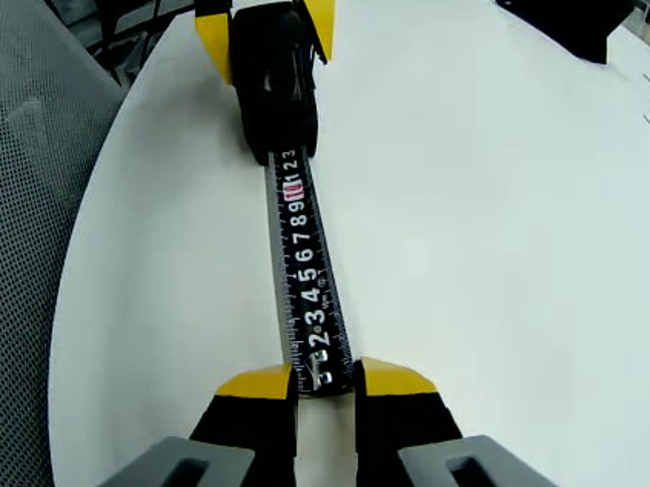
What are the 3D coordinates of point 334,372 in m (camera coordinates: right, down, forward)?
(0.004, 0.050, 0.119)

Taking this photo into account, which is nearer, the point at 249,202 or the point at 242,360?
the point at 242,360

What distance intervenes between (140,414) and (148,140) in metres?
0.20

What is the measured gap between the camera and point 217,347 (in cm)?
13.7

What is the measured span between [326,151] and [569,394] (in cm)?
19.6

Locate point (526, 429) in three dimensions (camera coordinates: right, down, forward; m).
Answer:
(0.088, 0.085, 0.107)

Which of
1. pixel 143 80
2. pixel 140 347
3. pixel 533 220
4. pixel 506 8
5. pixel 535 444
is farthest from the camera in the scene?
pixel 506 8

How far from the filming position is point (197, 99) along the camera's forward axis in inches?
9.66

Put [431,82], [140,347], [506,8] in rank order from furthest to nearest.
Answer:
[506,8] > [431,82] > [140,347]

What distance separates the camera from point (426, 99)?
0.742 feet

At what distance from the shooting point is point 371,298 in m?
0.15

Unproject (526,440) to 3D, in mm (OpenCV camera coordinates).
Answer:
(88, 89, 104)

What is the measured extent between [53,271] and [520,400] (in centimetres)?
29.3

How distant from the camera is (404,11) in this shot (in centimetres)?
34.4

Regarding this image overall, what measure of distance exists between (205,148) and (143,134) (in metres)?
0.07

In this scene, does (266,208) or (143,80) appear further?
(143,80)

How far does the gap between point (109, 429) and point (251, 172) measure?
0.17 metres

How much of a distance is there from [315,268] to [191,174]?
112 millimetres

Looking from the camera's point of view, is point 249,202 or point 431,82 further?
point 431,82

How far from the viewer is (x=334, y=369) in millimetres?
120

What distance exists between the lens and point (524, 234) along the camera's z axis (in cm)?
15.9

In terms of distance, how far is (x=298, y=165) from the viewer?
177 mm

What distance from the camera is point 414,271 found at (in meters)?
0.15
